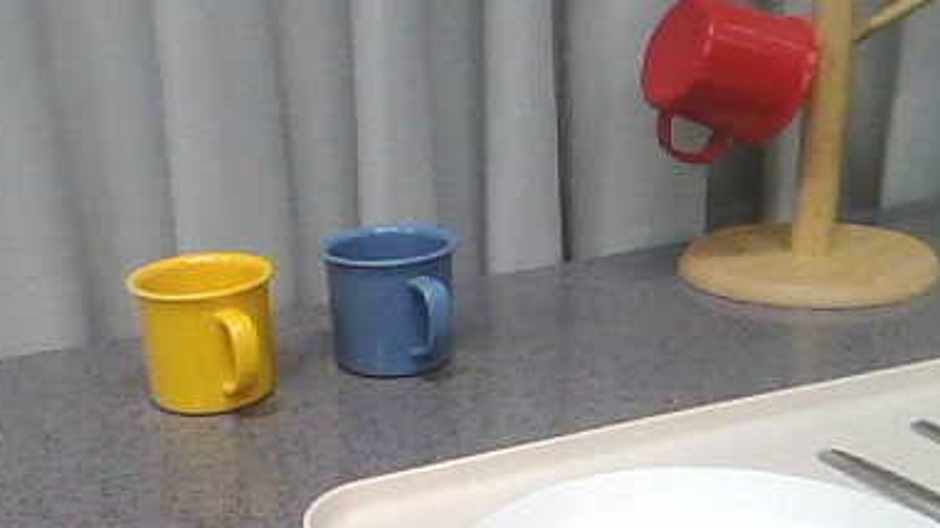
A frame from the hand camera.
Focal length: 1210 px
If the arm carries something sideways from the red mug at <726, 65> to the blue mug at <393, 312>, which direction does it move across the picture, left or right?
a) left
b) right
a)
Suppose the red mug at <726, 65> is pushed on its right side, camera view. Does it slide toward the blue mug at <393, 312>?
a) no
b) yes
b)
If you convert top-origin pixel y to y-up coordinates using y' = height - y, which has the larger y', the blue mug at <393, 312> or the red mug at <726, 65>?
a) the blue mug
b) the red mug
b)
